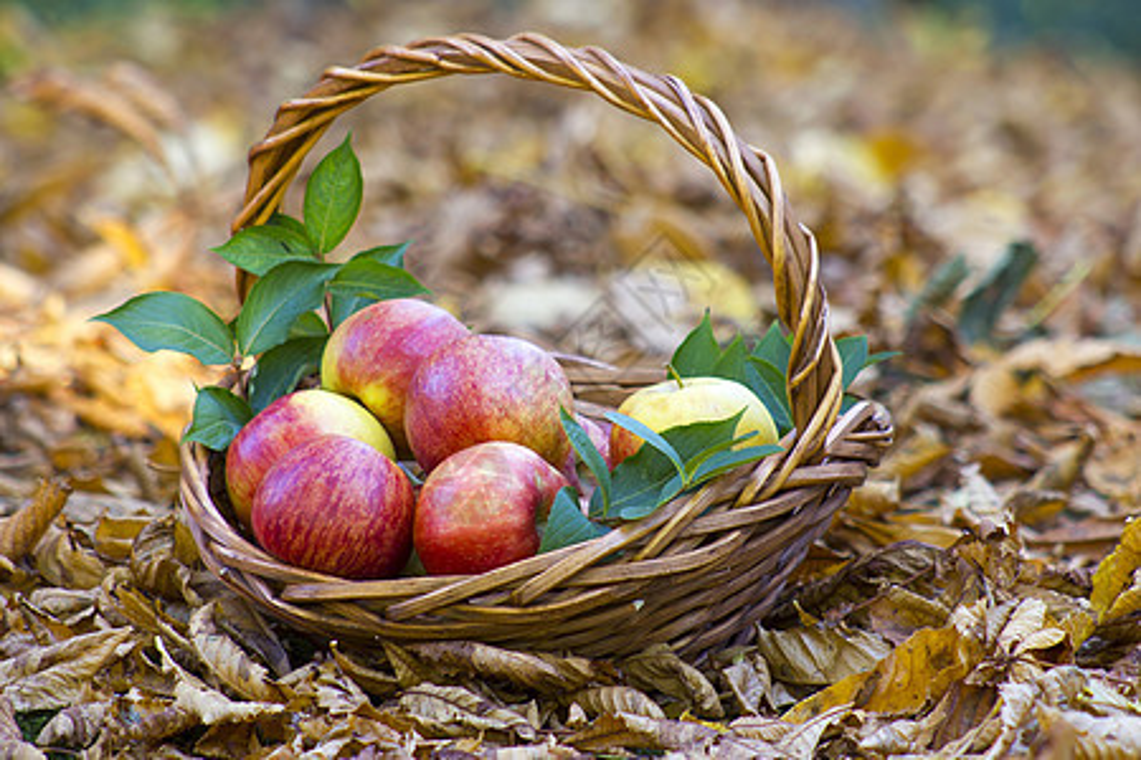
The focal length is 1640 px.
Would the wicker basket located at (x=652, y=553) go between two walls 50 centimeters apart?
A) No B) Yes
B)
